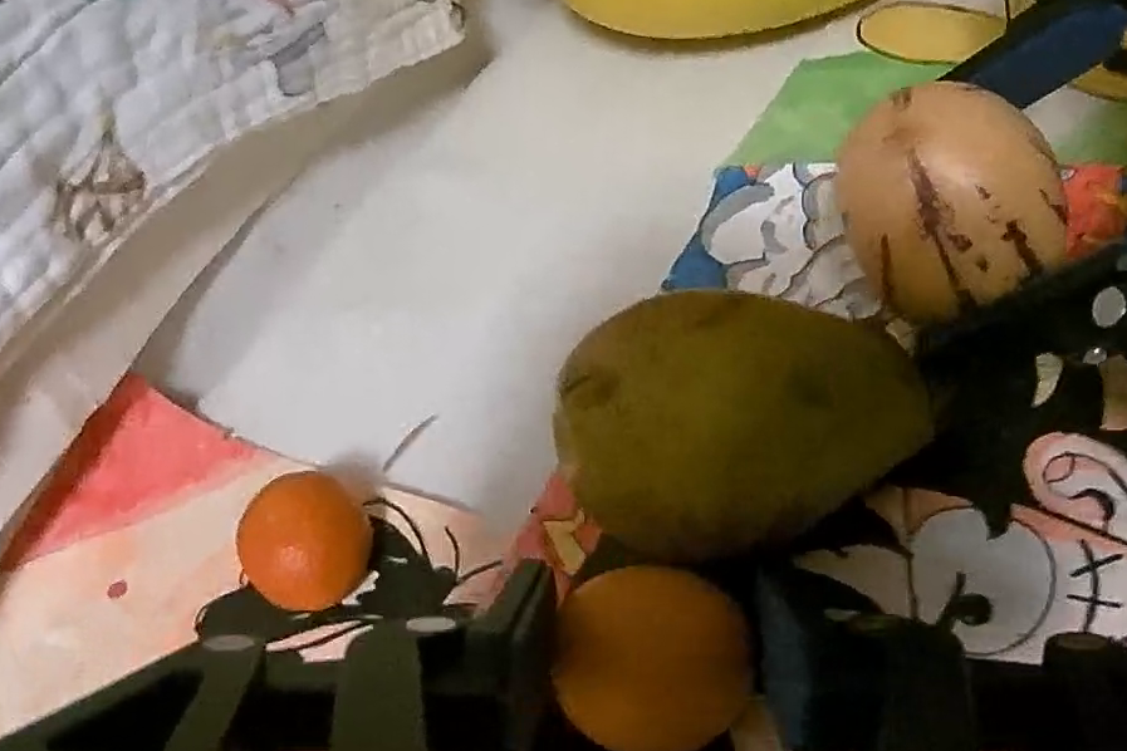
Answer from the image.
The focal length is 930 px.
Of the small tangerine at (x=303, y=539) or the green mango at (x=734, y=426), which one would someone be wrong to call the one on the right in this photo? the small tangerine
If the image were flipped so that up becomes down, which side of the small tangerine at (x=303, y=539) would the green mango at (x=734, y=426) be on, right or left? right
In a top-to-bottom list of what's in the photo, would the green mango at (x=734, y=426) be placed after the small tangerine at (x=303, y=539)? no
